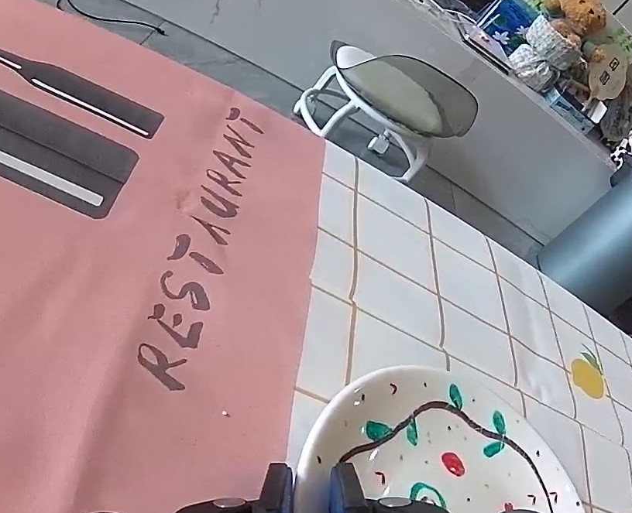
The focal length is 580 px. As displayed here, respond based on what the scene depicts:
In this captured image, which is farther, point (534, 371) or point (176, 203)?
point (534, 371)

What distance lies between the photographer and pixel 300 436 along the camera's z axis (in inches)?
7.02

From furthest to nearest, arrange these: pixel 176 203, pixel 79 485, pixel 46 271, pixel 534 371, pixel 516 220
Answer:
pixel 516 220 > pixel 534 371 > pixel 176 203 > pixel 46 271 > pixel 79 485

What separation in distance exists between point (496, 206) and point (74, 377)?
54.09 inches

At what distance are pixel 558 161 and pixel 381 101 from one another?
1.892 feet

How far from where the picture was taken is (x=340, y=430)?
17.4 centimetres

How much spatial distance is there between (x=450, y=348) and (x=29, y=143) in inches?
7.71

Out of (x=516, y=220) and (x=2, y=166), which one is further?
(x=516, y=220)

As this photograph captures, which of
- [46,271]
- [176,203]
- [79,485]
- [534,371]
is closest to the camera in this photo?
[79,485]

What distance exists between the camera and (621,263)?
122.0 cm

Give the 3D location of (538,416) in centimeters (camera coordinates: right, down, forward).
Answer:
(10.9, 7.5, 25.9)

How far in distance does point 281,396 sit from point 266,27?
3.713ft

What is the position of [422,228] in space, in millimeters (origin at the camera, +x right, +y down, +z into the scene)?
(57, -16, 311)

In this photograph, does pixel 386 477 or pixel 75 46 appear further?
pixel 75 46

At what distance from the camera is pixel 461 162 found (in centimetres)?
134.2

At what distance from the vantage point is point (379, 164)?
1171mm

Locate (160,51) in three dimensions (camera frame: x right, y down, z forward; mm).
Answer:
(-306, -419, 1084)

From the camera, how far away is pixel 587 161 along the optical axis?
1304mm

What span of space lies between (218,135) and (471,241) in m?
0.161

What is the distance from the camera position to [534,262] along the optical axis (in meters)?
1.389

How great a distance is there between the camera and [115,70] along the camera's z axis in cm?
25.4

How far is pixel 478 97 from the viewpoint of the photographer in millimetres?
1238

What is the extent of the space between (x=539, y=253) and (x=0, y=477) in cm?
145.9
